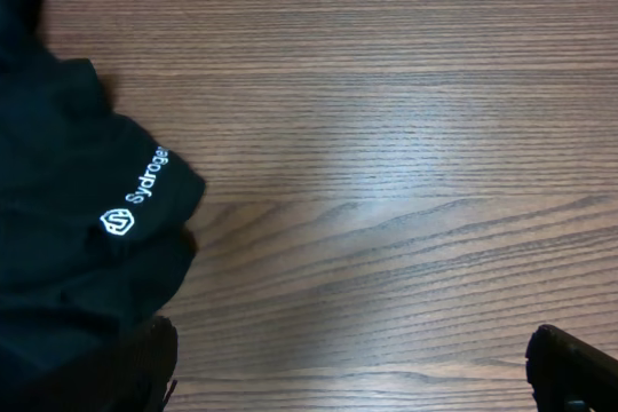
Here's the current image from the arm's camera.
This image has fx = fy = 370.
- What is the forward (approach-axis) distance from the jaw tips to the small white logo at <118, 219>? Round it.
- Approximately 0.12 m
- How far to the side of the end effector does the small white logo at <118, 219> lie? Round it.
- Left: 0.14 m
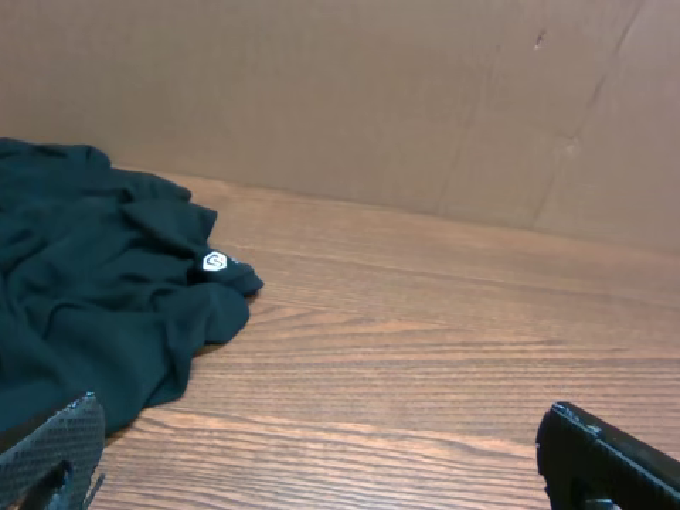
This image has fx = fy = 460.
- What is the forward (approach-axis) distance from the jaw tips to the small white logo? Round it.
- Approximately 0.26 m
- How far to the side of the end effector does the small white logo lie? Round it.
- Left: 0.09 m
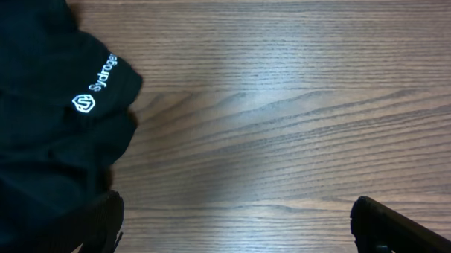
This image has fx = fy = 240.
- What is the forward (approach-axis) distance from the jaw tips to the small white logo at <83, 100>? Round it.
- Approximately 0.12 m
- How far to the side of the end effector does the small white logo at <83, 100> lie? Round it.
- Left: 0.13 m
